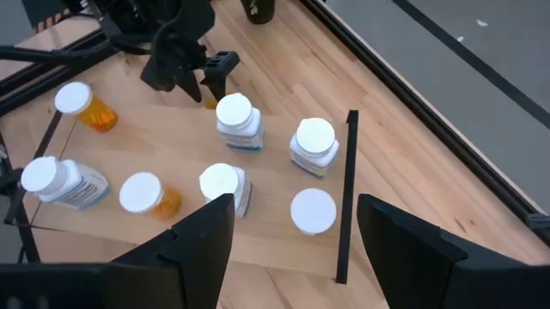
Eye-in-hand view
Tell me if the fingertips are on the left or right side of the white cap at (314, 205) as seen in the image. left
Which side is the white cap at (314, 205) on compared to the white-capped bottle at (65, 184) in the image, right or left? right
